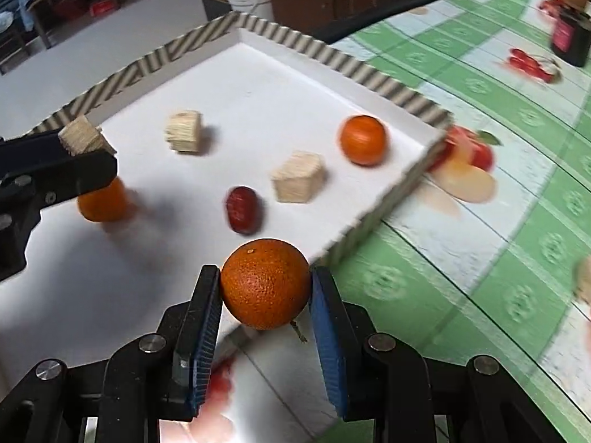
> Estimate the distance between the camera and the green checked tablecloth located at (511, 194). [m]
About 0.187 metres.
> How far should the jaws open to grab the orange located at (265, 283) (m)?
About 0.030 metres.
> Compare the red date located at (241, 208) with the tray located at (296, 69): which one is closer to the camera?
The red date.
